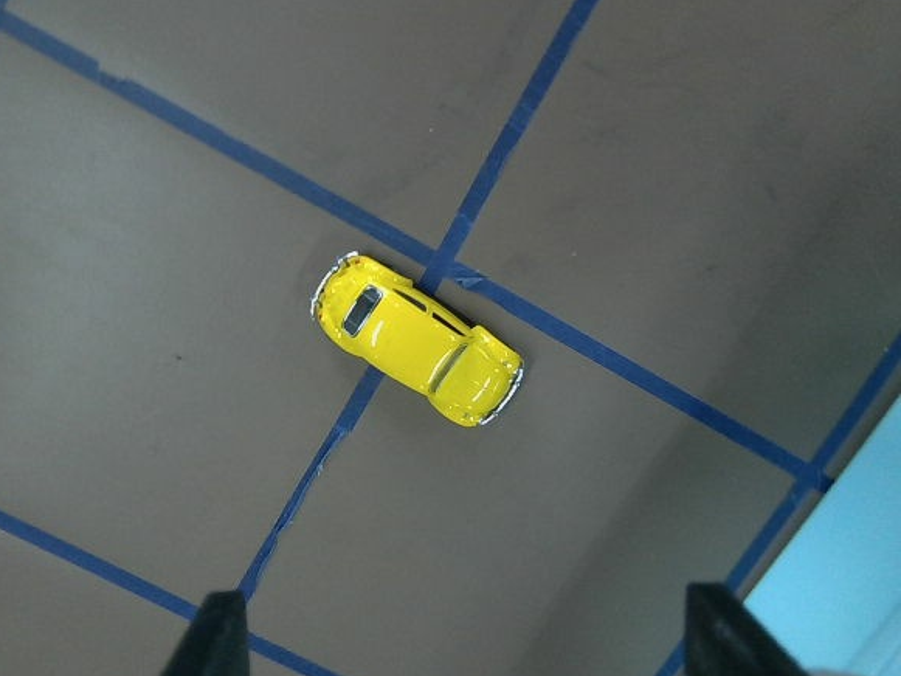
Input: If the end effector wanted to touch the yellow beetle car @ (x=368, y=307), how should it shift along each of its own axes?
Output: Left by 3.2 centimeters; up by 5.3 centimeters; forward by 19.4 centimeters
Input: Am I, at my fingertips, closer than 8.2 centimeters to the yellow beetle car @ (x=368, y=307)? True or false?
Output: False
